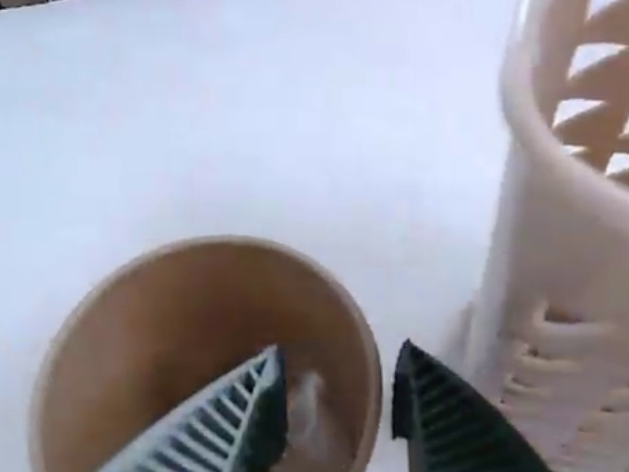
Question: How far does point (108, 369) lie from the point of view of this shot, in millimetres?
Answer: About 159 mm.

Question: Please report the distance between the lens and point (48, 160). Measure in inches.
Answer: Looks like 10.9 in.

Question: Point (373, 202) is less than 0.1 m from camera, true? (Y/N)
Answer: N.

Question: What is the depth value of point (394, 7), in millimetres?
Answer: Close to 298 mm.

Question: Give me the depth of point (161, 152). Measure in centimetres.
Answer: 27.1 cm.

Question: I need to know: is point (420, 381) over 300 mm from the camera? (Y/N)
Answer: N.

